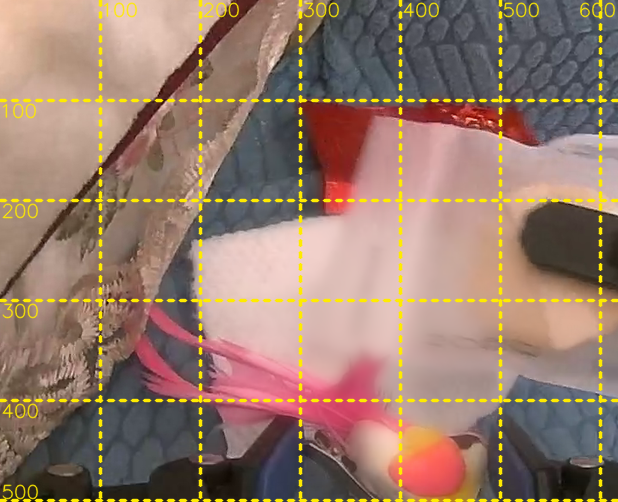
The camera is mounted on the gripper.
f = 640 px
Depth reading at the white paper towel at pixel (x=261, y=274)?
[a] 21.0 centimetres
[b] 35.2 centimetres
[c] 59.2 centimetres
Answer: [a] 21.0 centimetres
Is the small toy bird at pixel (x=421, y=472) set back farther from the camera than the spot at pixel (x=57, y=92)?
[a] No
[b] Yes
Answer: [b] Yes
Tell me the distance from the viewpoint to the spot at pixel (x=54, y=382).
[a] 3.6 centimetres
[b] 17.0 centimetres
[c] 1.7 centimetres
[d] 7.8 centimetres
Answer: [b] 17.0 centimetres
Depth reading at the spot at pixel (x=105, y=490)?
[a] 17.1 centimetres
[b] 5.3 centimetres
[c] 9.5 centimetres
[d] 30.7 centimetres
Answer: [c] 9.5 centimetres
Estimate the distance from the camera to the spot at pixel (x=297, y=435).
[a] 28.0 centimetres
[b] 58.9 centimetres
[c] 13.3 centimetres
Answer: [c] 13.3 centimetres
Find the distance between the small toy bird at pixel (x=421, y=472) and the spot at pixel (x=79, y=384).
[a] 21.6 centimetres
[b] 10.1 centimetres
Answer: [b] 10.1 centimetres
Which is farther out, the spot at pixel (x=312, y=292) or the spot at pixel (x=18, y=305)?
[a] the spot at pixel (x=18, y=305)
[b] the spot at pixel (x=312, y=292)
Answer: [b] the spot at pixel (x=312, y=292)
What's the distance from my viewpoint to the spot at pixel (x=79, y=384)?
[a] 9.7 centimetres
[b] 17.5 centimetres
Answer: [b] 17.5 centimetres
